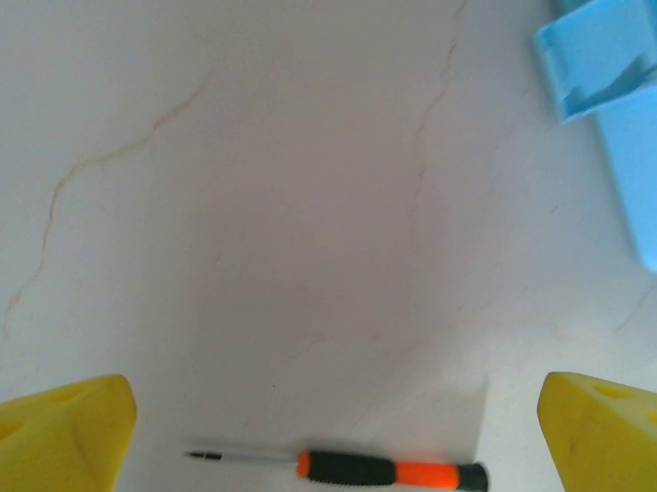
To make the centring error on the light-blue case @ column 606, row 62 worse, should the camera be rotated left or right?
Answer:
left
Which edge of the photo, right or left, is the light-blue case @ column 606, row 62 farther from?
Answer:
left
